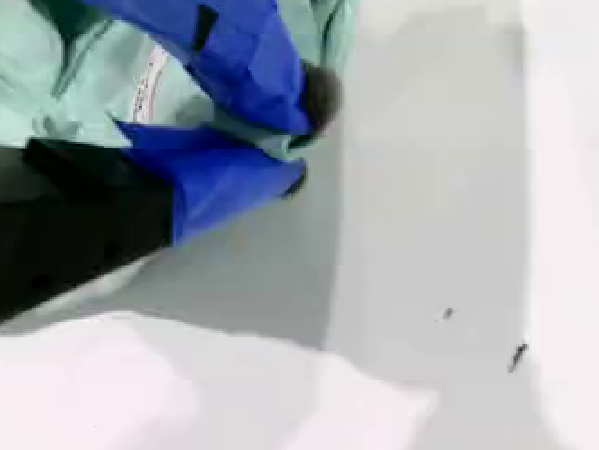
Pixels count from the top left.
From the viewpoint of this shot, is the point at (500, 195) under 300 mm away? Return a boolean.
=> True
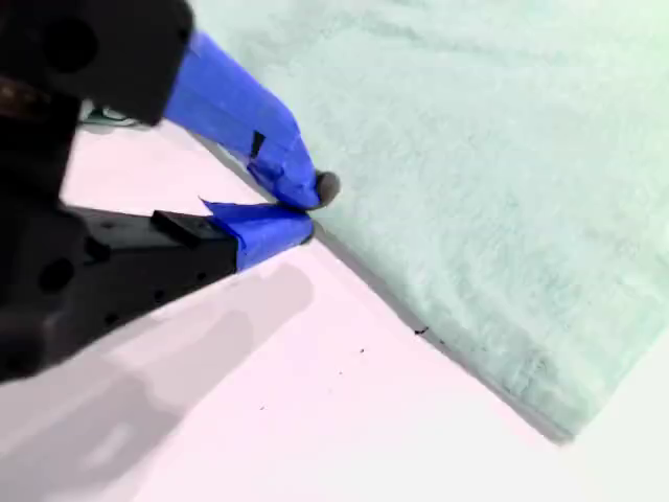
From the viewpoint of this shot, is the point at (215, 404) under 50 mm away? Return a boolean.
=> False
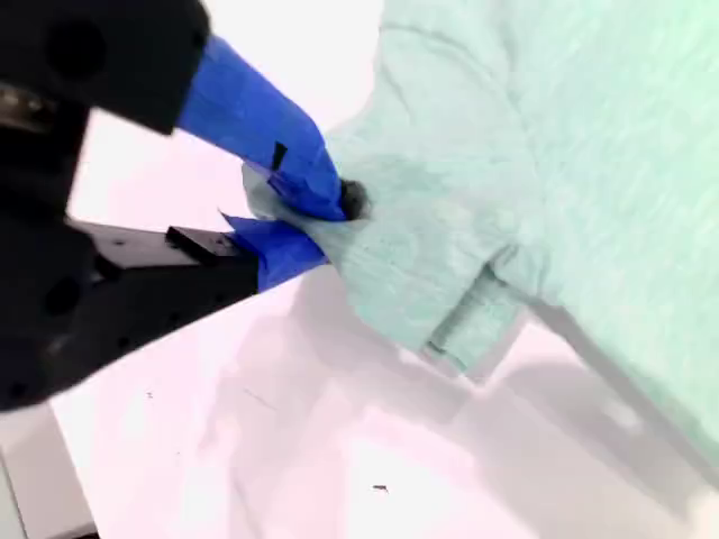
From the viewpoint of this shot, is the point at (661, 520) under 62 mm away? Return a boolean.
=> False
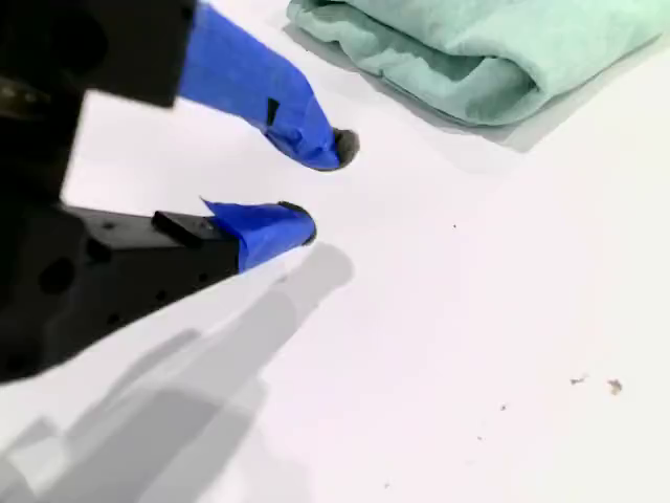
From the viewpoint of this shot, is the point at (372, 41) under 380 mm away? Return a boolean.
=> True
